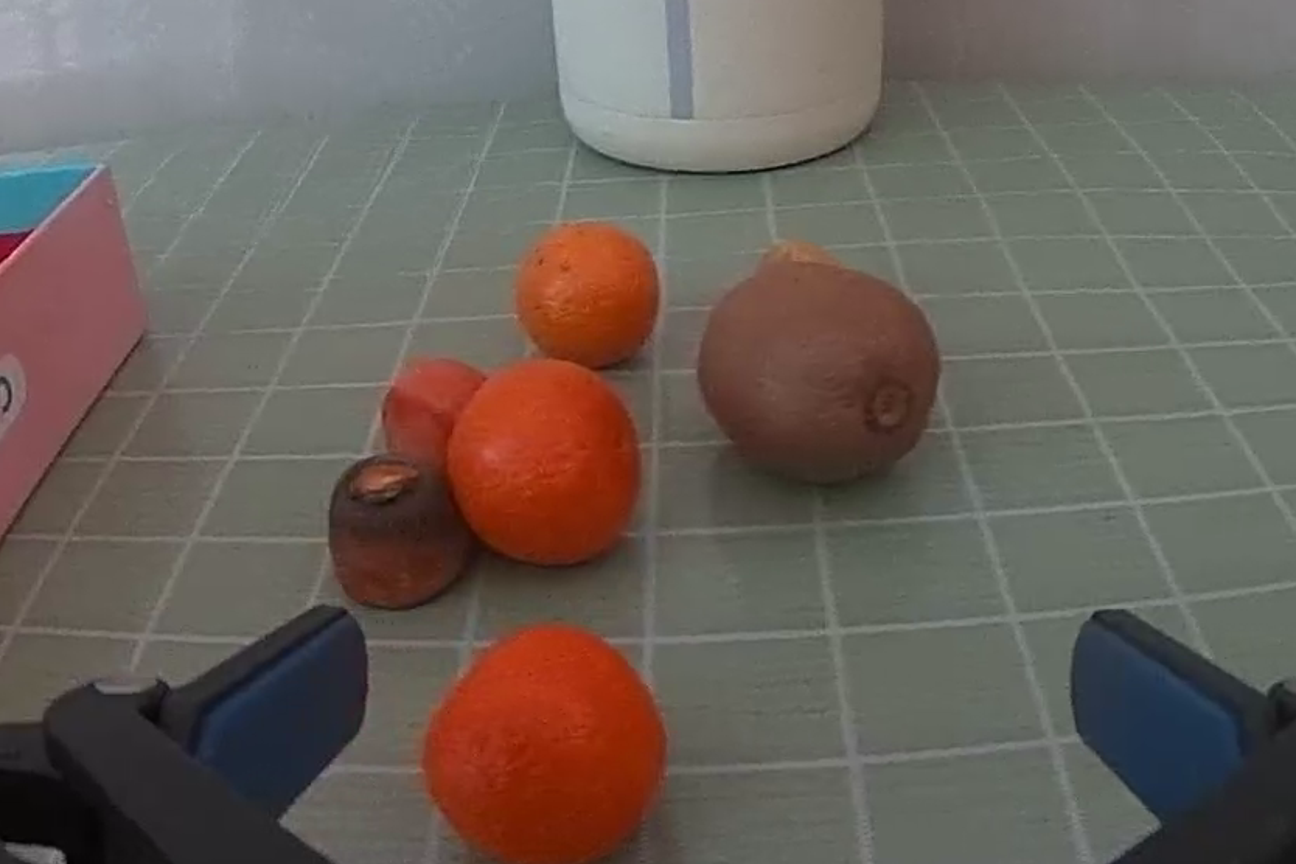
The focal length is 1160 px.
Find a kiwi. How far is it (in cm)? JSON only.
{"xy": [819, 381], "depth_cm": 23.7}
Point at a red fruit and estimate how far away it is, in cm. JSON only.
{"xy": [431, 404], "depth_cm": 24.4}
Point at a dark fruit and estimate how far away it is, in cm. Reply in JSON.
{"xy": [397, 529], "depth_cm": 21.9}
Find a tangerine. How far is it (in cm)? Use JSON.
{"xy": [544, 746], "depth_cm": 15.8}
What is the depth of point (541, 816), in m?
0.16
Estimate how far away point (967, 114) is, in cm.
46.1
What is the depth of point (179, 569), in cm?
23.6
